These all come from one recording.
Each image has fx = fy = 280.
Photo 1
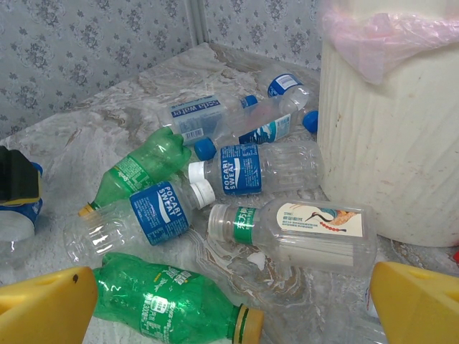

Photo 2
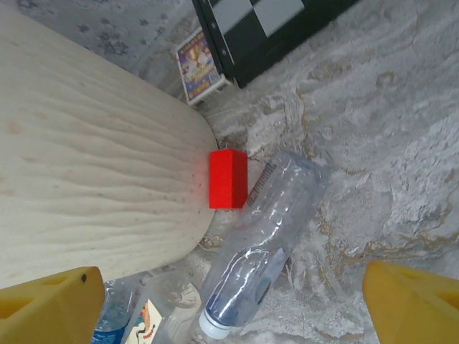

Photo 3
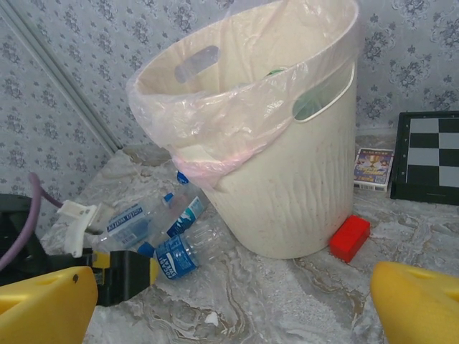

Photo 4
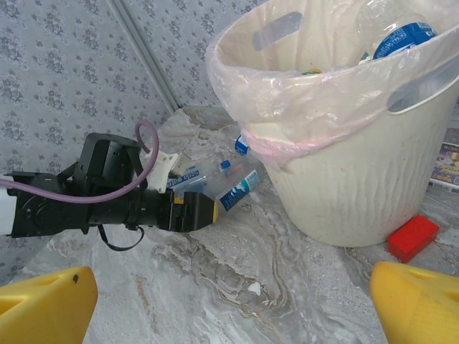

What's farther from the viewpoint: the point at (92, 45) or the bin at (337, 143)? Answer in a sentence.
My answer is the point at (92, 45).

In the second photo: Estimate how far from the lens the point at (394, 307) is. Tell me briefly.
Close to 78 millimeters.

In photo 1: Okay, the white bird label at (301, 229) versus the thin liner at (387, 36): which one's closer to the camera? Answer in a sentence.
The thin liner is closer to the camera.

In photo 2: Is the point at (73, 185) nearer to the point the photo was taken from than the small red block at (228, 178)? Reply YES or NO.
YES

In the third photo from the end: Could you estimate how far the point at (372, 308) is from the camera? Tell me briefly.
Approximately 90 millimeters.

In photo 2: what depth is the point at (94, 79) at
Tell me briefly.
Around 206 millimeters.

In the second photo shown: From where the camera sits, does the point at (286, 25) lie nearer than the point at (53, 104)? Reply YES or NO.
NO

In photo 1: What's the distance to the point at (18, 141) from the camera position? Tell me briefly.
Roughly 515 millimeters from the viewpoint.

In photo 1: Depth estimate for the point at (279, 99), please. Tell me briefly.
Depth: 427 millimeters.

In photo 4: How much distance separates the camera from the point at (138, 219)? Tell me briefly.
406 millimeters or so.

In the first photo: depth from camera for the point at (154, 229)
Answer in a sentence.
It's roughly 293 millimeters from the lens.

